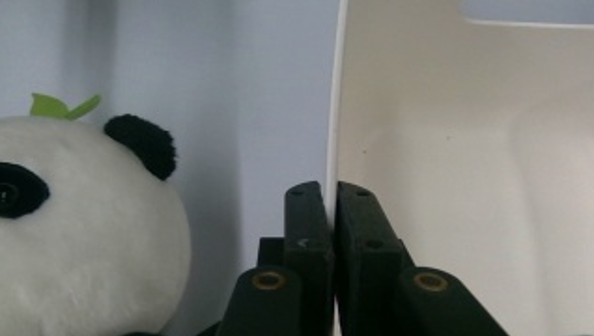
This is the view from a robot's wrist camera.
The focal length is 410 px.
From the camera's point of view, which is nearer: the spot at pixel x=155, y=267 or the spot at pixel x=215, y=144?
Answer: the spot at pixel x=155, y=267
I'm trying to figure out if the spot at pixel x=535, y=30 or the spot at pixel x=303, y=126 is closer to the camera. Which?
Answer: the spot at pixel x=535, y=30
Pick the farther one: the spot at pixel x=585, y=8 or the spot at pixel x=172, y=238.
Answer: the spot at pixel x=585, y=8
How far would I have to move to get from the spot at pixel x=172, y=238 to the spot at pixel x=585, y=8 in a straight line in mm?
Answer: 297 mm
Taking depth into account, what's the distance between the spot at pixel x=535, y=30 and the spot at pixel x=215, y=144 in mm?
Answer: 180 mm
Distance of the spot at pixel x=406, y=55 from the lens in mm?
Answer: 212 mm
